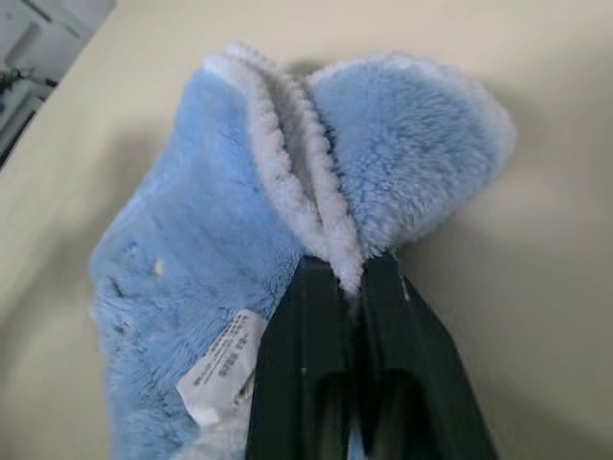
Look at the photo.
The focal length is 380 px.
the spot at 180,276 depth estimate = 0.122 m
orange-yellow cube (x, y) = can't see any orange-yellow cube
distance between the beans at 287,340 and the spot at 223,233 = beans not visible
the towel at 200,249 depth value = 0.120 m
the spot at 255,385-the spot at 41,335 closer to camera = the spot at 255,385
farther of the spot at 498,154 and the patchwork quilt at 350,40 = no patchwork quilt in view
